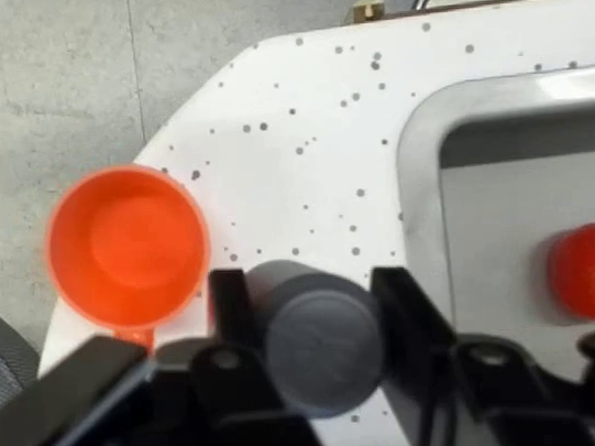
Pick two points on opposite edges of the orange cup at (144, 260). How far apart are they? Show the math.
True span: about 5.9 cm
Edges: (62, 199), (193, 296)
Span in the image = sqrt((193 - 62)^2 + (296 - 199)^2) = 163 px
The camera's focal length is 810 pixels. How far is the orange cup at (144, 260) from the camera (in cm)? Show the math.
Depth = focal length * true span / span in the image = 810 * 5.9 / 163 = 29.3 cm
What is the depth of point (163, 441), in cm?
11.8
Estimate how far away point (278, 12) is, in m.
0.805
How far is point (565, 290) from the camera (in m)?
0.335
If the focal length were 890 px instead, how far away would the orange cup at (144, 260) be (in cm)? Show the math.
Depth = focal length * true span / span in the image = 890 * 5.9 / 163 = 32.2 cm
